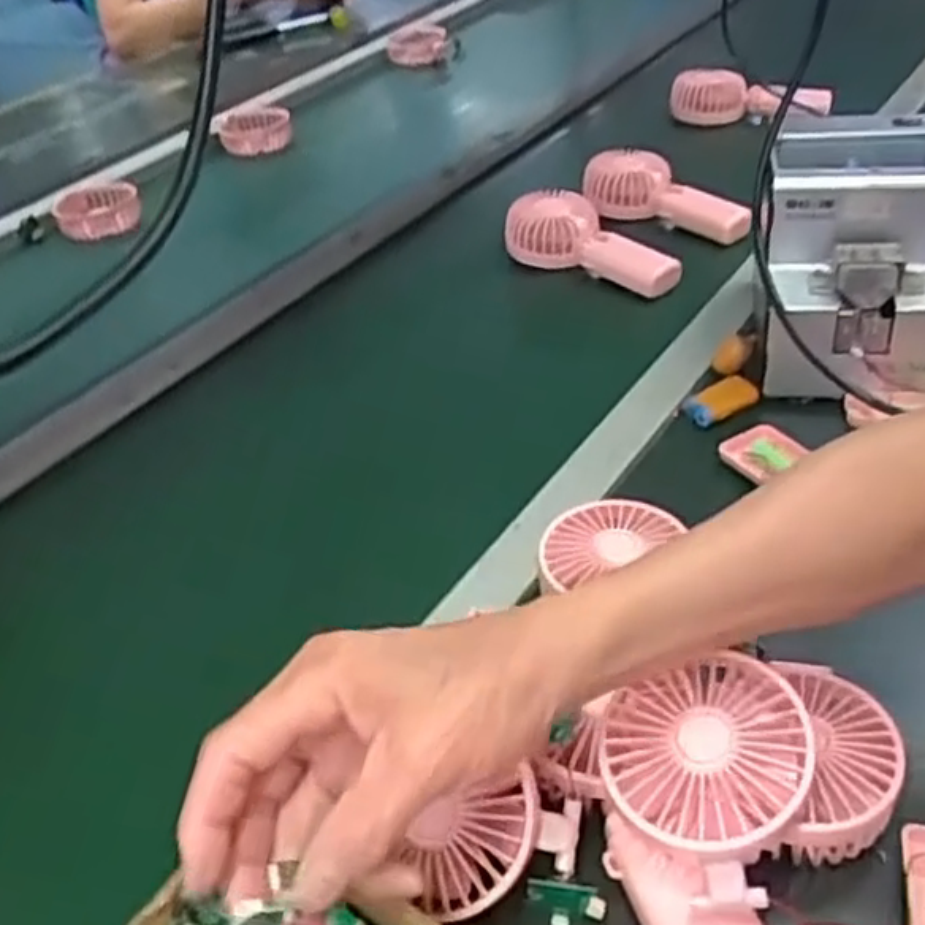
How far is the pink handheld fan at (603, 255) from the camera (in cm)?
95.1
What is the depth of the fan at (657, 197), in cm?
100.2
